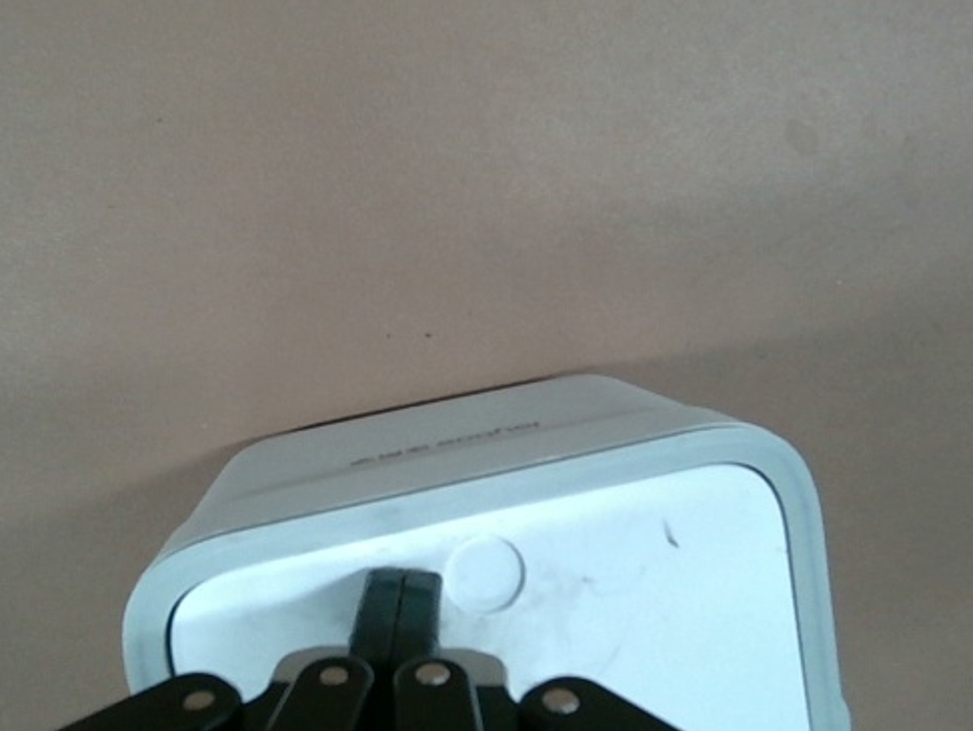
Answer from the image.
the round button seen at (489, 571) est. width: 1.6 cm
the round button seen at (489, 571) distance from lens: 15.5 cm
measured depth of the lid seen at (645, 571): 15.7 cm
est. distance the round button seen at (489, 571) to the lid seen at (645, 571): 3.2 cm
